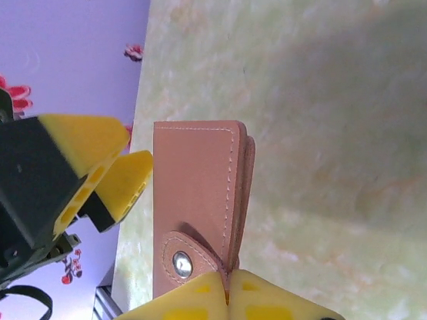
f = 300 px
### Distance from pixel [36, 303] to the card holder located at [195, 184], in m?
Around 0.610 m.

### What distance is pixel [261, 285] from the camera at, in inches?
I'd estimate 3.1 in.

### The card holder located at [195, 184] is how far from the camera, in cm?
10.5 cm or so.

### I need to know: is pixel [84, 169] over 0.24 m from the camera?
no

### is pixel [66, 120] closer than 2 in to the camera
no

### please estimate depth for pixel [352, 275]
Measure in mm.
That's 193 mm.

